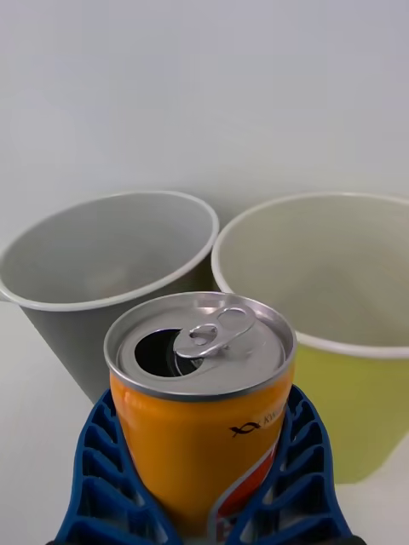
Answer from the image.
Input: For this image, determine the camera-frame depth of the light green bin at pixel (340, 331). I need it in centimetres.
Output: ~38.6 centimetres
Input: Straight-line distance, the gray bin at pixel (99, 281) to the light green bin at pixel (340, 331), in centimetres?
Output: ~28.8 centimetres
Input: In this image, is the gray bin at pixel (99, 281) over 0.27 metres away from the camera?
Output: yes
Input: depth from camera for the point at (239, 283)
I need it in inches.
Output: ~11.5 inches
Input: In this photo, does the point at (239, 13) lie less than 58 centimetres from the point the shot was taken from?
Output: yes
